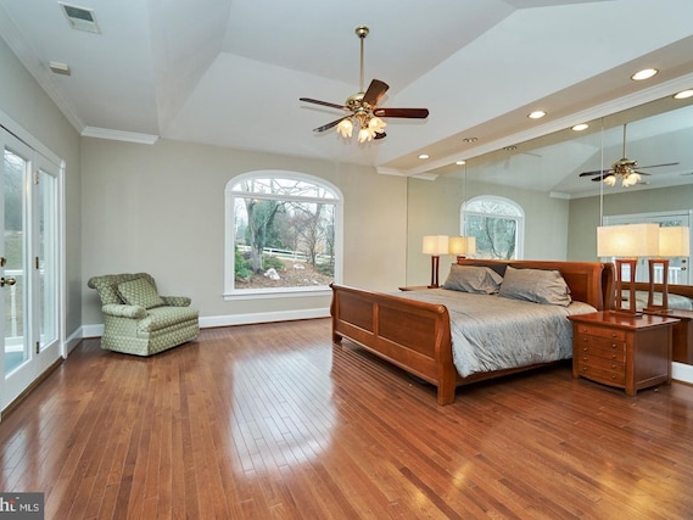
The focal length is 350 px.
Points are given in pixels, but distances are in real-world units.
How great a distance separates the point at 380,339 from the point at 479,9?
3.40m

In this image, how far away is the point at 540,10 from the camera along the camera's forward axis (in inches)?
129

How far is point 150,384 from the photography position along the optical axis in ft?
11.0

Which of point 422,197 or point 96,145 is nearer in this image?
point 96,145

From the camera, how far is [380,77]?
4.56 meters

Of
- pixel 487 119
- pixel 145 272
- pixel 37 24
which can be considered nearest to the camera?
pixel 37 24

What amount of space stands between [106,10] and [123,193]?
3.19m

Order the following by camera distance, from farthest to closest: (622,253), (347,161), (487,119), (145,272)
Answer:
(347,161) → (145,272) → (487,119) → (622,253)

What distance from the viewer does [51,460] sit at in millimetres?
2131

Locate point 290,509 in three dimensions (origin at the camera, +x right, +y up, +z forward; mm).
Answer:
(-273, -1221, 1734)

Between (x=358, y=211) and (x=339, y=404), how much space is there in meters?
4.49

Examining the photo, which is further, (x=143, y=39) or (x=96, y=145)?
(x=96, y=145)

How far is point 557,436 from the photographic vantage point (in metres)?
2.42

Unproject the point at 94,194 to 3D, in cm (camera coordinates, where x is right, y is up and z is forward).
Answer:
(-355, 93, 502)

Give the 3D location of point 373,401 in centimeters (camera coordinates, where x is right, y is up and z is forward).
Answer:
(23, -120, 300)

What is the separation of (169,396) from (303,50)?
12.7ft

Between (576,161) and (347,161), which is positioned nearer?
(576,161)

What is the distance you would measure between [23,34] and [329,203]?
4.52 metres

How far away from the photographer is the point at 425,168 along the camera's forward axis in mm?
6807

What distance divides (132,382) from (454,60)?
16.1ft

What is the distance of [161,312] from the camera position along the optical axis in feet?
14.7

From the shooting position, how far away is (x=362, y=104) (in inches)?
127

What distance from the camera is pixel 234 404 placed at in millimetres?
2925
